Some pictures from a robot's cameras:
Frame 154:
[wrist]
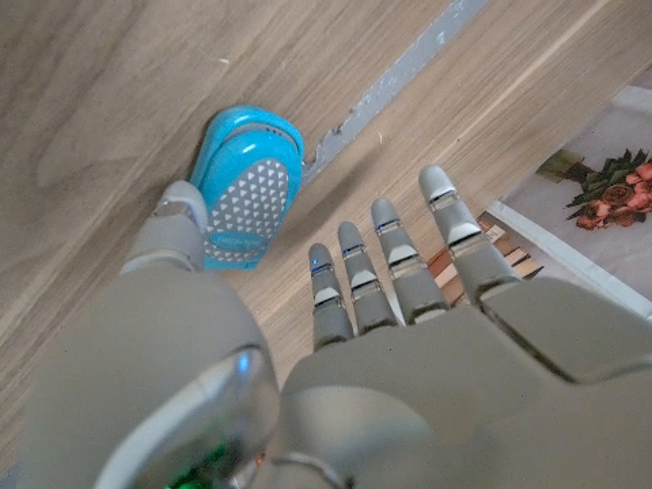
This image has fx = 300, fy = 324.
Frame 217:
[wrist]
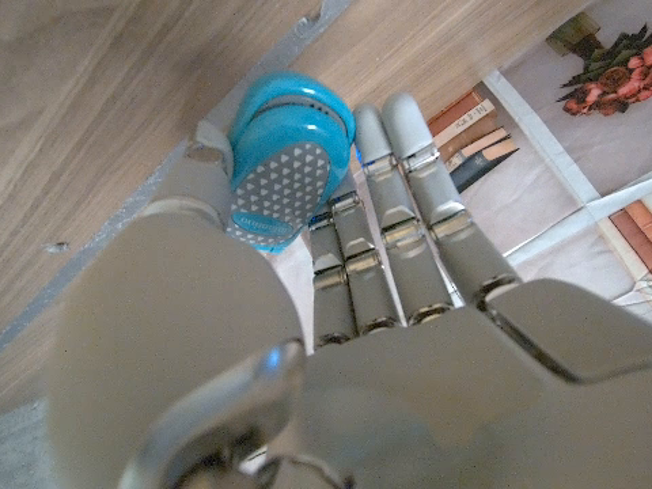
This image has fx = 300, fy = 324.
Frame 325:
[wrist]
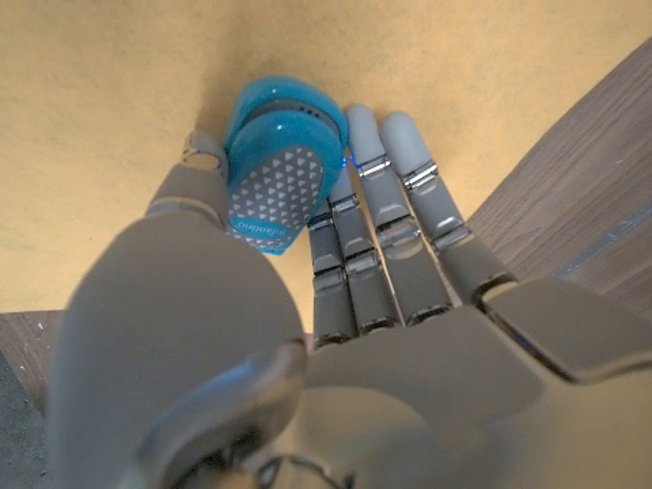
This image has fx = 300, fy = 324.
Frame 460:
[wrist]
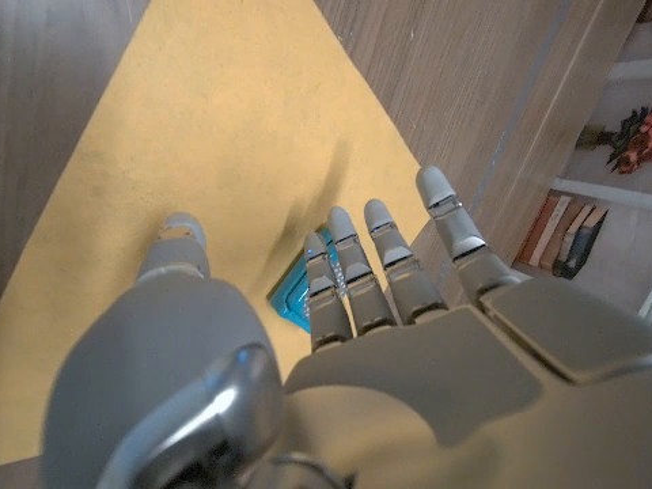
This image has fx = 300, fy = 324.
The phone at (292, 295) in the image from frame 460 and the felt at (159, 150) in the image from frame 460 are 13.1 cm apart.
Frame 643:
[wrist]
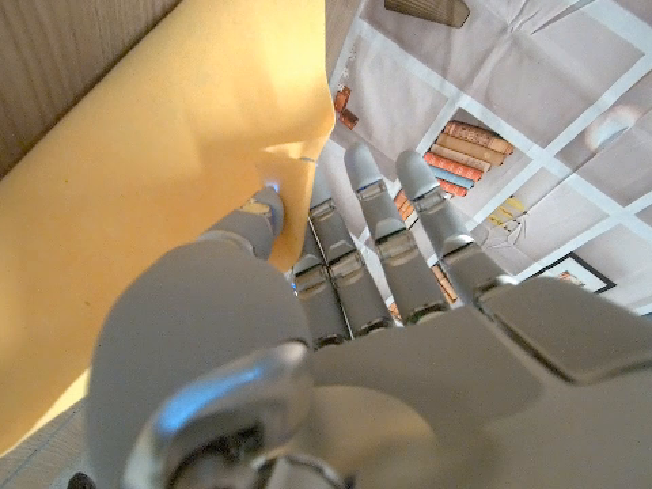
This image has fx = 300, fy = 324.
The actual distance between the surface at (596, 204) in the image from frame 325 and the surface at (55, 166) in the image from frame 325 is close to 35.1 cm.
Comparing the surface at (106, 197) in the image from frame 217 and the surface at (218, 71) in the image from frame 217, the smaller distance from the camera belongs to the surface at (218, 71) in the image from frame 217.
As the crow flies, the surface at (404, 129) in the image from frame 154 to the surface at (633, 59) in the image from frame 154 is 32.0 cm.
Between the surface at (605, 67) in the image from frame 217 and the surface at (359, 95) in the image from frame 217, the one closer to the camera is the surface at (359, 95) in the image from frame 217.
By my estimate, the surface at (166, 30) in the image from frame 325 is 11.7 cm from the camera.
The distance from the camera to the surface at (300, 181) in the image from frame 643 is 13.1 cm.
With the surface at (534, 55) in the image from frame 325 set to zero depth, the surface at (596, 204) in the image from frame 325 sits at 8.8 cm.
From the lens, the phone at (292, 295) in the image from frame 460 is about 23.9 cm away.
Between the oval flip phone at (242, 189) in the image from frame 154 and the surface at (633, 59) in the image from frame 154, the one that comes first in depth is the oval flip phone at (242, 189) in the image from frame 154.
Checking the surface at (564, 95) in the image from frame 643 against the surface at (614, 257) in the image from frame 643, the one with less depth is the surface at (564, 95) in the image from frame 643.
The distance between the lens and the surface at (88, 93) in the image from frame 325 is 12.6 cm.
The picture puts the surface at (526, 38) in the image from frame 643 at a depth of 41.5 cm.
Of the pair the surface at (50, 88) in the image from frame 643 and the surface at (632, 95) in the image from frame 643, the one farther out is the surface at (632, 95) in the image from frame 643.
